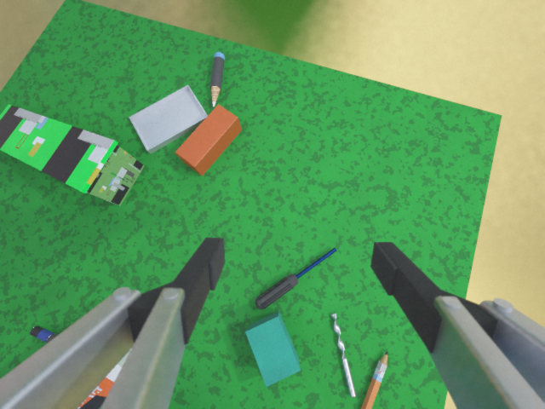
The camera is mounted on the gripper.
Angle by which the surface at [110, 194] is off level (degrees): 90
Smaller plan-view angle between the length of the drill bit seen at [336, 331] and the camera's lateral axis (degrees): 79
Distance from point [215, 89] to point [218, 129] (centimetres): 8
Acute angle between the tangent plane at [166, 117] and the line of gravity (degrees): 90
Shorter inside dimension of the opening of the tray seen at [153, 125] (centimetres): 6
